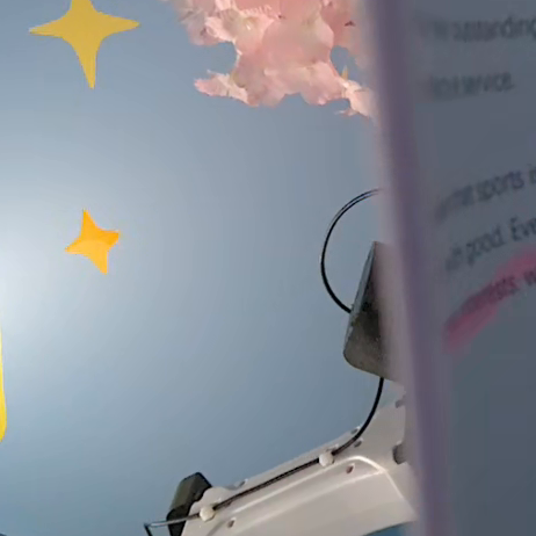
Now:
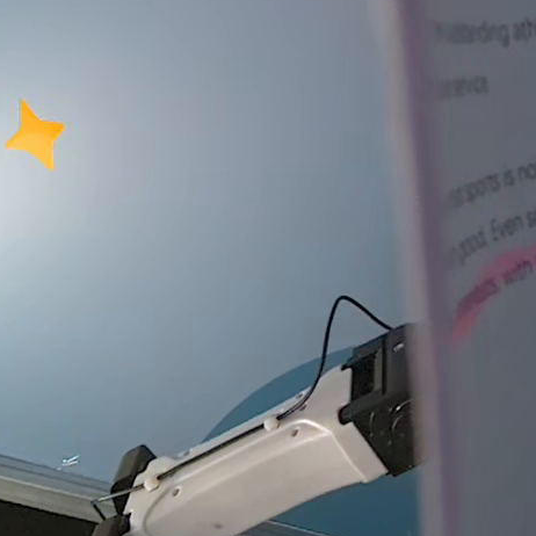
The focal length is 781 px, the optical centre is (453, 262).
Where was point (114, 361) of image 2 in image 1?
[147, 454]
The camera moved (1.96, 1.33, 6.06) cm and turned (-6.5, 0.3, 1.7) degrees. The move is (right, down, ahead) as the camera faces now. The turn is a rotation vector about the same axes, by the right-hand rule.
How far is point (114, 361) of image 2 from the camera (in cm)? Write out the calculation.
Same point in image 1: (147, 454)
Lens distortion: small, but non-square pixels can throw off triangulation
Depth by eye ≈ 87.6 cm
